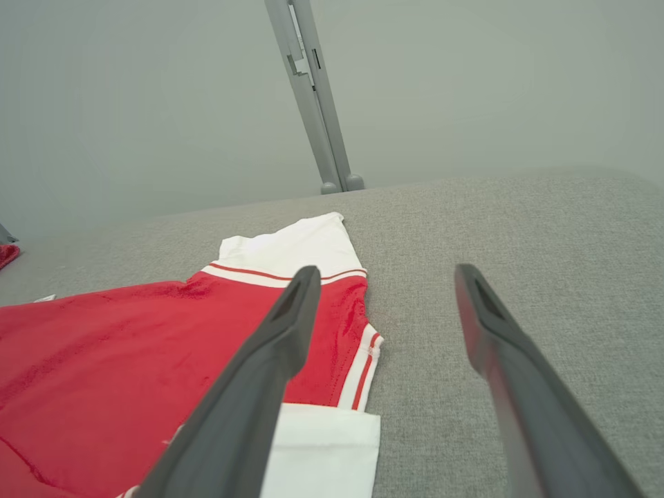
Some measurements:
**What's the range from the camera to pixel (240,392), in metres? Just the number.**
0.068

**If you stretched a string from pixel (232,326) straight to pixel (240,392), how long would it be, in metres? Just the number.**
0.221

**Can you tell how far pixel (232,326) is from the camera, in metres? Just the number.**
0.278

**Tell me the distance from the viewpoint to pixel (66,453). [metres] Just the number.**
0.233

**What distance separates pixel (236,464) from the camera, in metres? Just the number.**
0.059

